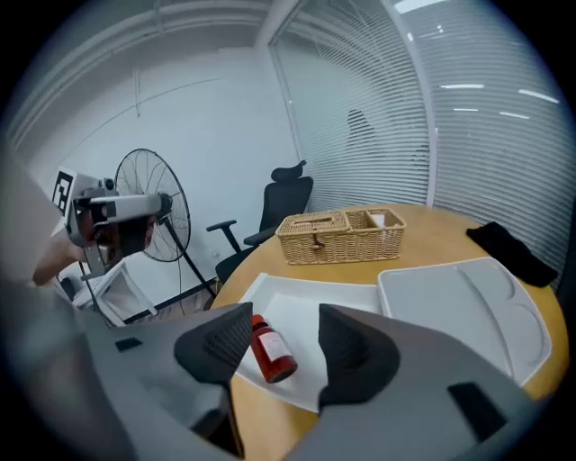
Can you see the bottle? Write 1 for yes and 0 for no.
1
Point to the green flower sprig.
Not in frame
